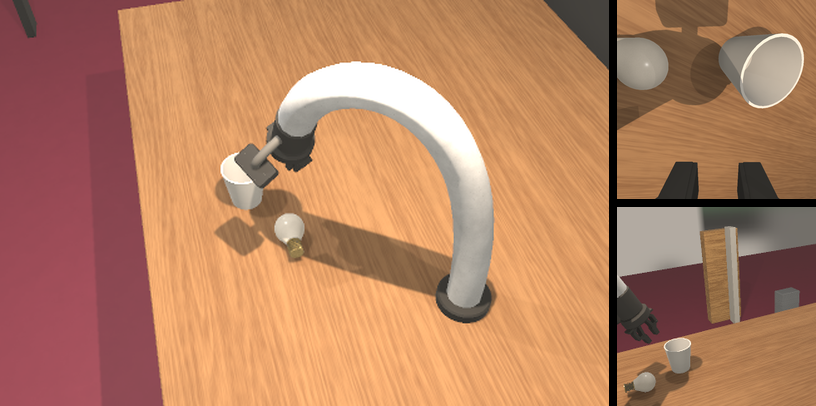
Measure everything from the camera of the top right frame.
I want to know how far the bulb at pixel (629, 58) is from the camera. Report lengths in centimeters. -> 14.3
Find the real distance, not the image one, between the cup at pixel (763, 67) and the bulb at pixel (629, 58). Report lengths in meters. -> 0.168
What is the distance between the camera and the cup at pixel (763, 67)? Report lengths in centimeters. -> 22.6
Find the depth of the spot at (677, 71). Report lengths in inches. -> 8.5
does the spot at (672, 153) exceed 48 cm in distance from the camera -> No.
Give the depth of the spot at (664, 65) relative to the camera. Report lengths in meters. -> 0.162
